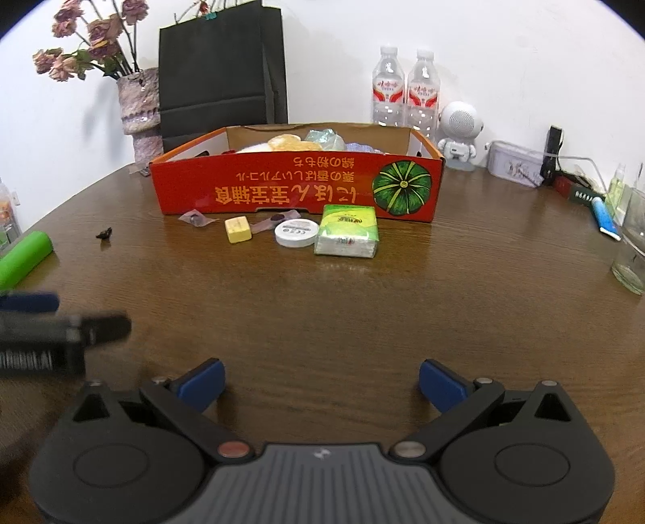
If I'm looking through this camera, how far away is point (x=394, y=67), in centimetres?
41.6 centimetres

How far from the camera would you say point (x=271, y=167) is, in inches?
10.8 inches

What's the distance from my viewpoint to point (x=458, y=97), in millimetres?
449 millimetres

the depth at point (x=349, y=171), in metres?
0.267 metres

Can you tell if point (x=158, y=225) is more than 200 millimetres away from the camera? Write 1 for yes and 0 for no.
1

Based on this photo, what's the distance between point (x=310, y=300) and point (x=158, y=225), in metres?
0.226 metres

